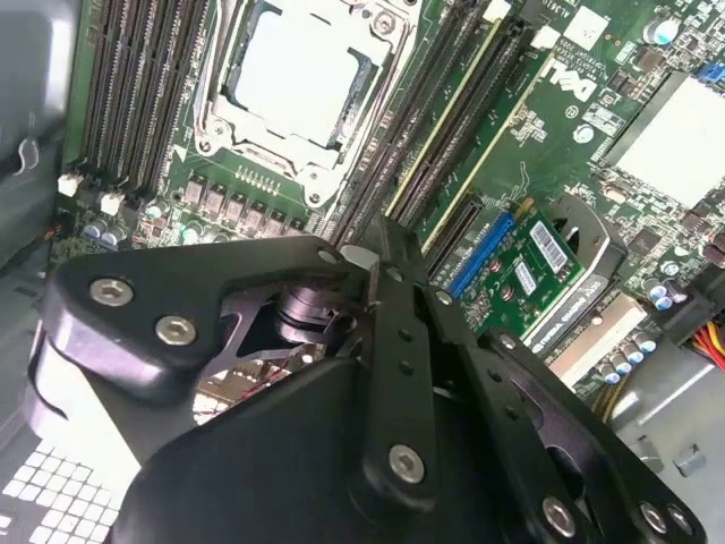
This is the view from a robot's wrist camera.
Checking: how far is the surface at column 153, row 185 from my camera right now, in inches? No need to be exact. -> 9 inches
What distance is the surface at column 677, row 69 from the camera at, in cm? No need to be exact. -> 18 centimetres
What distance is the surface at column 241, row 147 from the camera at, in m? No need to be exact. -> 0.20 metres
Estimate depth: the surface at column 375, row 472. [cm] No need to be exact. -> 6 centimetres
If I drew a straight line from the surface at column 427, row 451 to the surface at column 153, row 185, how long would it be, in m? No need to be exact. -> 0.20 metres
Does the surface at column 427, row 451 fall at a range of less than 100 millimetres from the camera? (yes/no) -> yes
